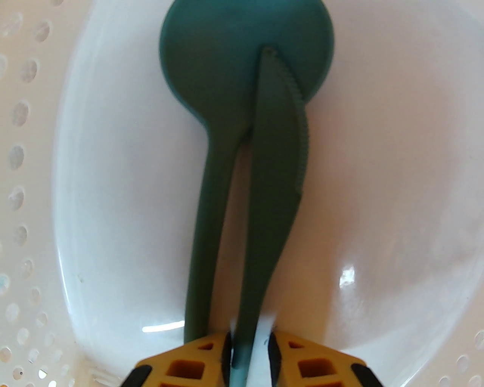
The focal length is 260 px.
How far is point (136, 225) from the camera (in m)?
0.077
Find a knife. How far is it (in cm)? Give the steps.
Position in the image: (275, 170)
Endpoints: (248, 217), (294, 221)
Size in the image = √((294 - 248)² + (221 - 217)²) = 46 px
Actual size ≈ 1.2 cm
Depth = focal length · actual size / size in the image = 260 · 1.2 / 46 = 6.8 cm
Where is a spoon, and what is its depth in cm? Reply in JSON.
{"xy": [212, 60], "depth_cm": 5.6}
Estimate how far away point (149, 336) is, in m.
0.092
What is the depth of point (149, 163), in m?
0.071
